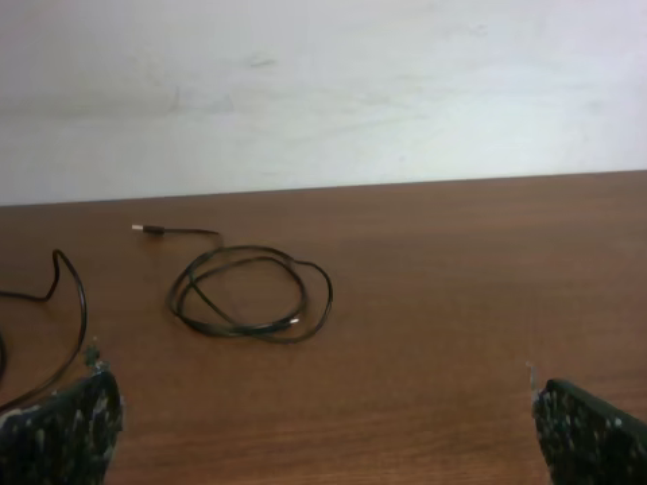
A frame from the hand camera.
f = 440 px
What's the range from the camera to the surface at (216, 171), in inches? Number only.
24.2

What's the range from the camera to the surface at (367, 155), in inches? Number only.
24.0

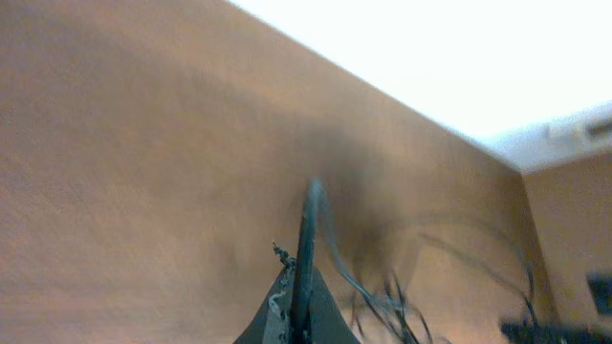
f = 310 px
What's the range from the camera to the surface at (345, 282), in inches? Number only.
15.4

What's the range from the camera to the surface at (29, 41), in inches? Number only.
10.2

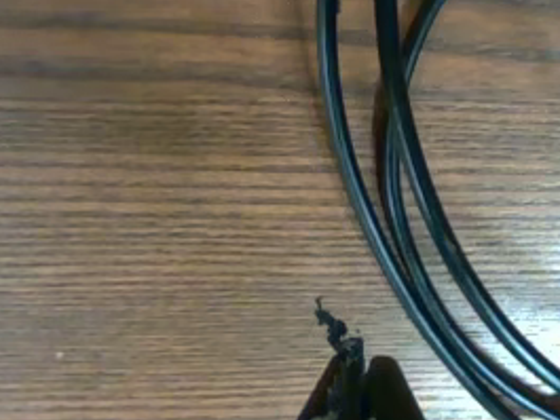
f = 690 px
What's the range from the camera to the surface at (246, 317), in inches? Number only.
5.5

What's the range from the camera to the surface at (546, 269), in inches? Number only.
5.4

